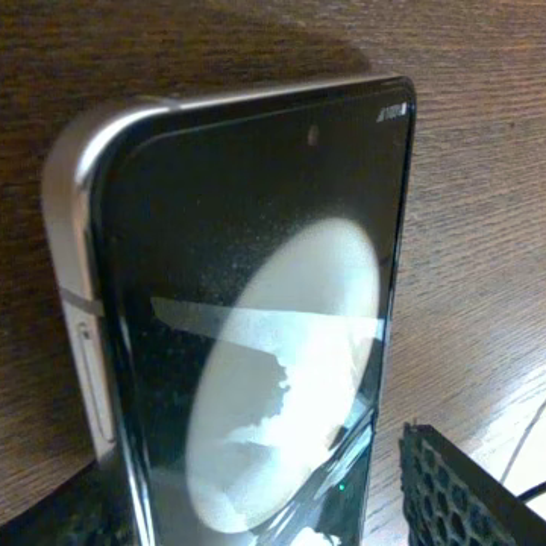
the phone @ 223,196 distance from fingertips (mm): 55
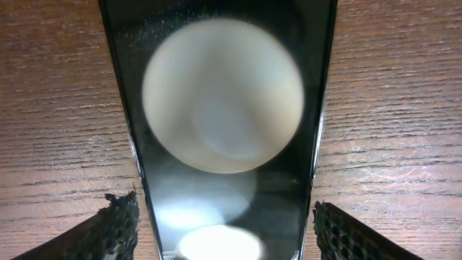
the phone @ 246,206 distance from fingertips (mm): 14
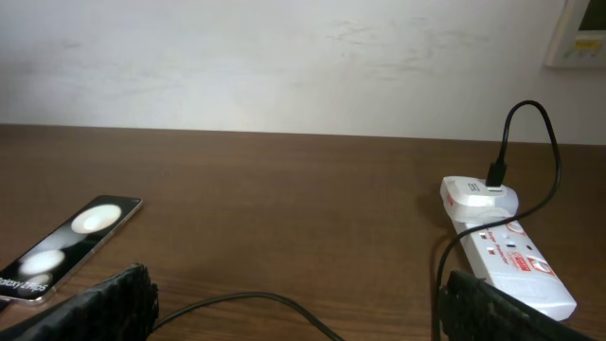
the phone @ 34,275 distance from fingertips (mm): 351
